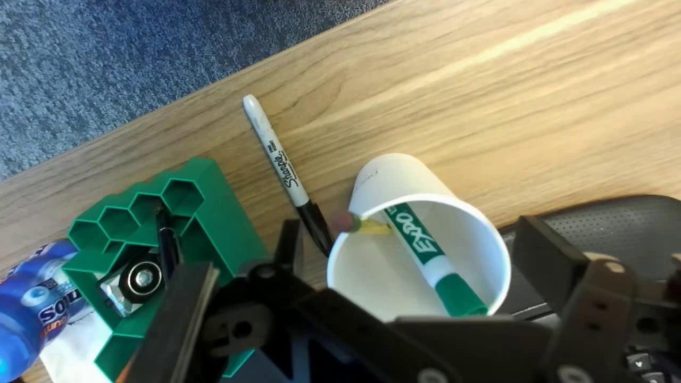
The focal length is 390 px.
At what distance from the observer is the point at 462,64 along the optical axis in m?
0.26

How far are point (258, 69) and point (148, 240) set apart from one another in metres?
0.14

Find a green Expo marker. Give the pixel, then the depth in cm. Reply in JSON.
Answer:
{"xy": [420, 242], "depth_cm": 23.2}

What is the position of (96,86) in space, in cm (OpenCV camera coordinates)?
(-66.1, -28.6, 105.6)

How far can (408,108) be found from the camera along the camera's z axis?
27.4 cm

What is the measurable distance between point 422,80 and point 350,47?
2.11 inches

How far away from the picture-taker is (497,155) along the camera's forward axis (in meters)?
0.29

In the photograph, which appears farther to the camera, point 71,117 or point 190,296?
point 71,117

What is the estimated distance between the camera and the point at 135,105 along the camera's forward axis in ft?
3.52

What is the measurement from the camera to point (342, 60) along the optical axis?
26.3cm

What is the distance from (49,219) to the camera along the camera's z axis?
0.32 meters

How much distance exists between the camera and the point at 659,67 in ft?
0.85

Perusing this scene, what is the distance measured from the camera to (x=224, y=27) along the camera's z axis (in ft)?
3.24

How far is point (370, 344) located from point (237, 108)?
23.2cm

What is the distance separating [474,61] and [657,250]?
20.4 cm

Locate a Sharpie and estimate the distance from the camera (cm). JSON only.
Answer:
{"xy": [276, 159], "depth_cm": 28.1}

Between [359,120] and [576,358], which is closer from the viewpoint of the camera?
[576,358]

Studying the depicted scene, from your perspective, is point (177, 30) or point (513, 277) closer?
point (513, 277)

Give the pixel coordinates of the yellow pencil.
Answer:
[375,227]

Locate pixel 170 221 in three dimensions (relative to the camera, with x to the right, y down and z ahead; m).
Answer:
(-0.109, 0.019, 0.251)
